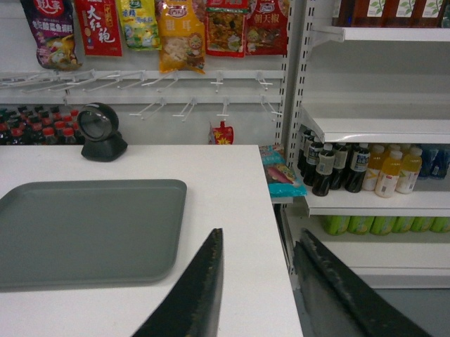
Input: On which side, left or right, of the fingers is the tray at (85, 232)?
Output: I'm going with left.
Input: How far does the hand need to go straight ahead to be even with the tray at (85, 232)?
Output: Approx. 0.27 m.
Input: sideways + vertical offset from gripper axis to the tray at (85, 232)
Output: You'd move 0.25 m to the left and 0.25 m down.
